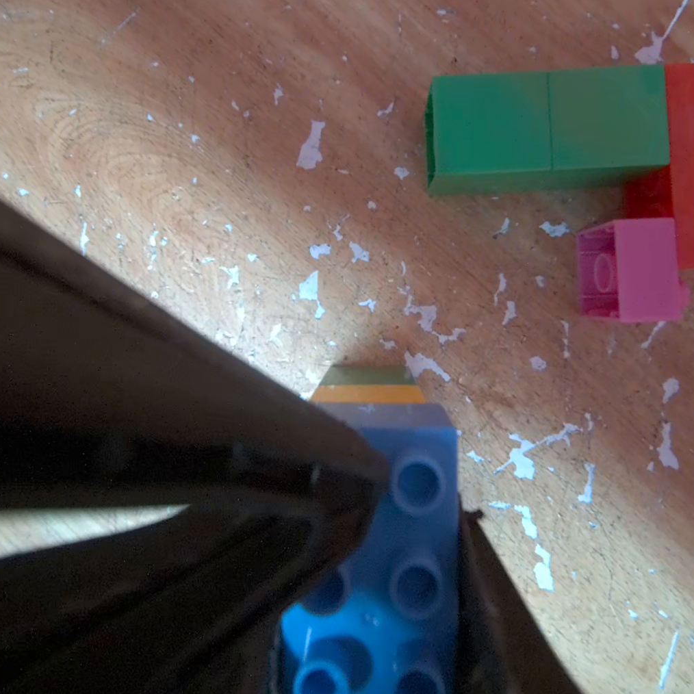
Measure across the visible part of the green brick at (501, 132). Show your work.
Physical span ~ 4.0 cm
Edge pixels: (426, 135), (549, 131)
Span in the image = sqrt((549 - 426)**2 + (135 - 131)**2) = 123 px
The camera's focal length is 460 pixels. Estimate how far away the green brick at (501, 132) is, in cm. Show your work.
Depth = focal length * physical span / span in the image = 460 * 4.0 / 123 = 15.0 cm
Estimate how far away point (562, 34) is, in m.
0.18
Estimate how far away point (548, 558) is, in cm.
17.4
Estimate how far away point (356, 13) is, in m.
0.19
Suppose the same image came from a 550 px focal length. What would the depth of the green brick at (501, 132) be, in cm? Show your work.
Depth = focal length * physical span / span in the image = 550 * 4.0 / 123 = 17.9 cm
